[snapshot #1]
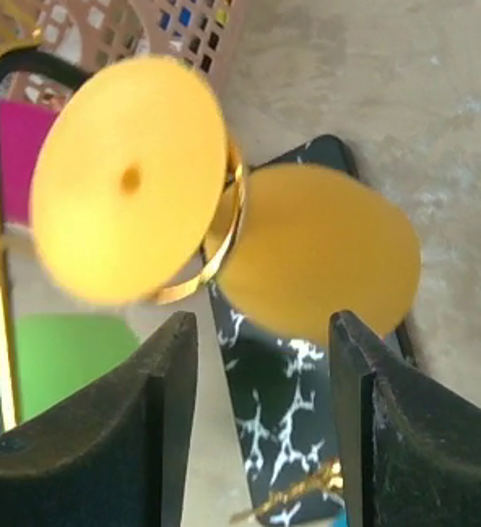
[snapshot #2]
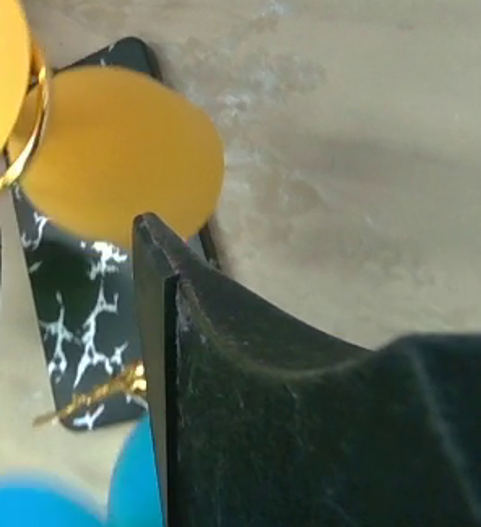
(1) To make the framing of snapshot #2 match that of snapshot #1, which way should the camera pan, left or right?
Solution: left
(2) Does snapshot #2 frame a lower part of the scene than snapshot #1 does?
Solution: yes
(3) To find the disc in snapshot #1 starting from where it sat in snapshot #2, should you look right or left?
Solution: right
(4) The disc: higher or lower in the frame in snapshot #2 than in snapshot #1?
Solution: higher
